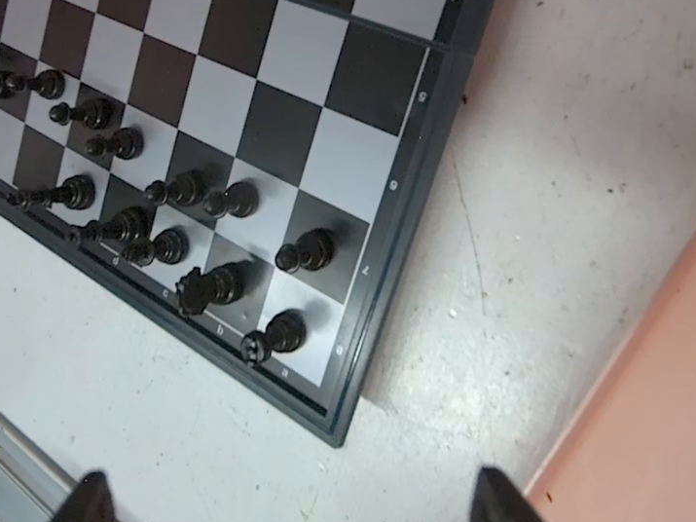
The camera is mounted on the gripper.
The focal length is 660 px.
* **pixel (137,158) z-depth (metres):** 0.247
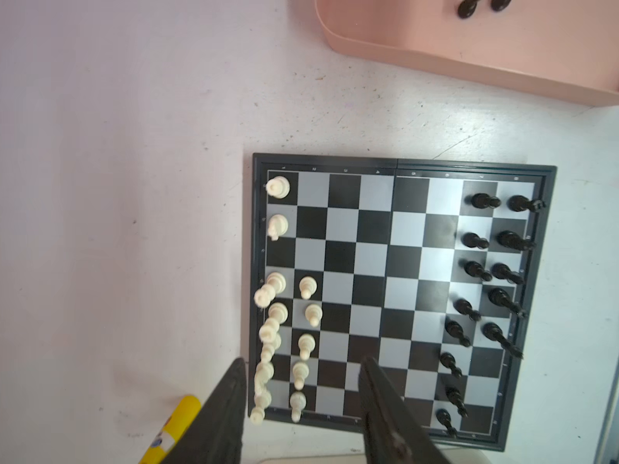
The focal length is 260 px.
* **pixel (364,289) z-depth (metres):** 0.239
